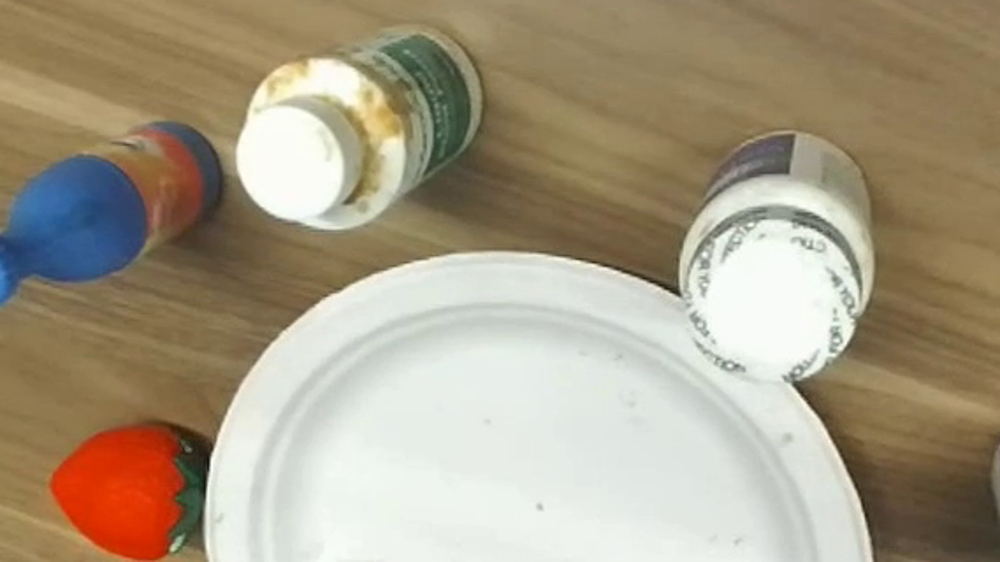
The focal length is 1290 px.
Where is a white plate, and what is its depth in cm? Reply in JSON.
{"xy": [542, 552], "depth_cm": 43.0}
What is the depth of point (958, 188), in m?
0.351
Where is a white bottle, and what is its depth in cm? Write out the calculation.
Location: (779, 257)
Edges: (694, 215), (870, 299)
Apparent size = sqrt((870 - 694)^2 + (299 - 215)^2) = 195 px
True size: about 4.5 cm
Depth = focal length * true size / apparent size = 1290 * 4.5 / 195 = 29.8 cm
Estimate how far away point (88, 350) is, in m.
0.444
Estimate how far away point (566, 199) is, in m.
0.380
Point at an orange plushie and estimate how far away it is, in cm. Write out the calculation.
Location: (130, 492)
Edges: (49, 480), (205, 498)
Apparent size = sqrt((205 - 49)^2 + (498 - 480)^2) = 157 px
True size: about 5.1 cm
Depth = focal length * true size / apparent size = 1290 * 5.1 / 157 = 41.9 cm
